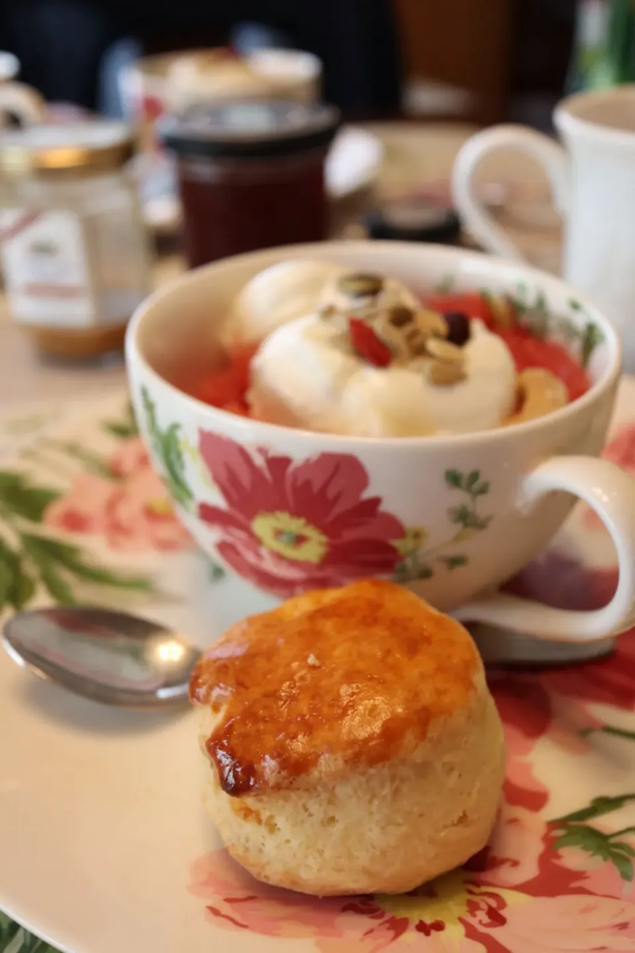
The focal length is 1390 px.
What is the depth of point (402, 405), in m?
0.355
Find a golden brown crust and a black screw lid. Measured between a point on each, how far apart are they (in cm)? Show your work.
Golden brown crust: at (331, 683), depth ≈ 30.2 cm
Black screw lid: at (249, 128), depth ≈ 53.5 cm
Difference in the image plane ≈ 18.2 cm
Depth difference = 53.5 − 30.2 = 23.3 cm
Distance = √(difference in the image plane² + depth difference²) = √(18.2² + 23.3²) = 29.6 cm
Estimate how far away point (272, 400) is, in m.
0.371
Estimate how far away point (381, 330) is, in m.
0.370
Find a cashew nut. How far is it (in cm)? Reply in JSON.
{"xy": [538, 394], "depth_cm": 37.3}
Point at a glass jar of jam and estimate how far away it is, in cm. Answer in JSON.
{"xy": [251, 175], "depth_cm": 52.8}
